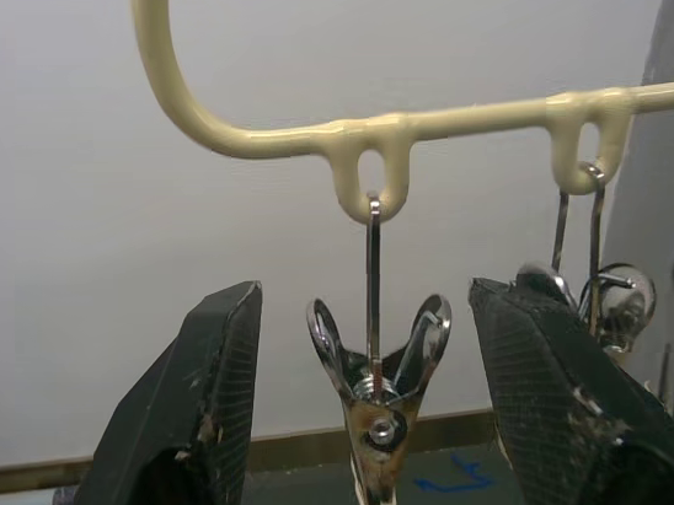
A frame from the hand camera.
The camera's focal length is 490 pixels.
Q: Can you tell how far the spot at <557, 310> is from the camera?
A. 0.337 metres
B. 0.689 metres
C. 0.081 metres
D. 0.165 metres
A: C. 0.081 metres
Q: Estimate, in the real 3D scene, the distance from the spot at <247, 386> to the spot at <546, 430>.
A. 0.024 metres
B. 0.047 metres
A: B. 0.047 metres
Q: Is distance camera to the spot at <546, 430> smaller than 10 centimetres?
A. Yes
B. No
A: A. Yes
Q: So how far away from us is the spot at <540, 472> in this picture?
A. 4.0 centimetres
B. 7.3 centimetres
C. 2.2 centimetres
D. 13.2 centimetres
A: B. 7.3 centimetres
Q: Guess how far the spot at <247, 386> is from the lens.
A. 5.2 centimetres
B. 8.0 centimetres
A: B. 8.0 centimetres
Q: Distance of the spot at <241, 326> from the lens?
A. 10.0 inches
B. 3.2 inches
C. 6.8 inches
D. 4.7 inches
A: B. 3.2 inches
